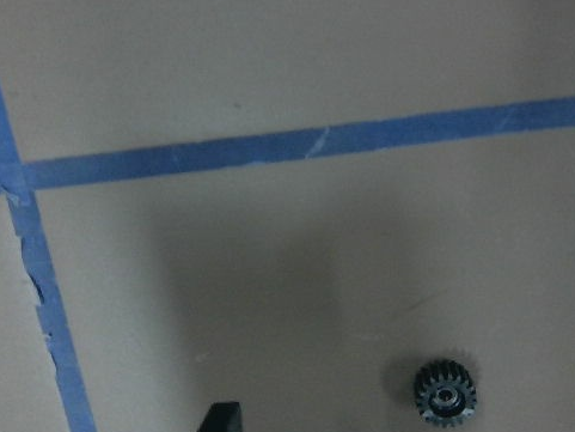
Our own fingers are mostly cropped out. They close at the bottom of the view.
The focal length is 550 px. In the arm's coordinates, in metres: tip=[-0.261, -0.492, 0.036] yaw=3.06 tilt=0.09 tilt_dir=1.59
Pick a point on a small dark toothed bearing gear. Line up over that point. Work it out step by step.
Small dark toothed bearing gear: at (445, 389)
Where the gripper would land: (397, 345)
Gap right in the picture ≈ 0.016 m
Gap up in the picture ≈ -0.015 m
Picture right, in the arm's axes = (cos(yaw), sin(yaw)) = (cos(3.06), sin(3.06)) = (-0.997, 0.082)
Picture up, in the arm's axes = (-sin(yaw), cos(yaw)) = (-0.082, -0.997)
Move = gap right × picture right + gap up × picture up = 0.016 × (-0.997, 0.082) + (-0.015) × (-0.082, -0.997) = (-0.015, 0.016) m
Target = tip + move = (-0.261, -0.492) + (-0.015, 0.016) = (-0.276, -0.476) m
Distance to move = √((-0.015)² + 0.016²) = 0.022 m
Lined up before moving (within 0.02 m)? 0.022 ≥ 0.02, so no
